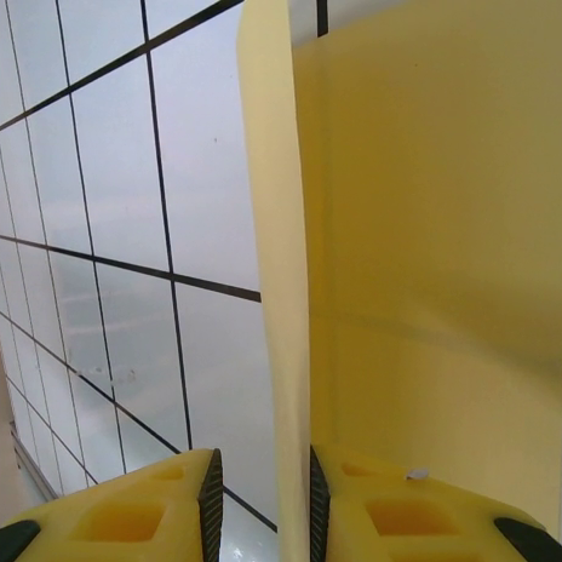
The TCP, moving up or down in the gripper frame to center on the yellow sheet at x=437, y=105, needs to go 63 mm up.
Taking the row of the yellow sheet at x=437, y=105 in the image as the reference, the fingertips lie below it.
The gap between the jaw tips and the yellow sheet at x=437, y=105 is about 89 mm.
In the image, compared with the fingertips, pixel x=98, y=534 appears lower.
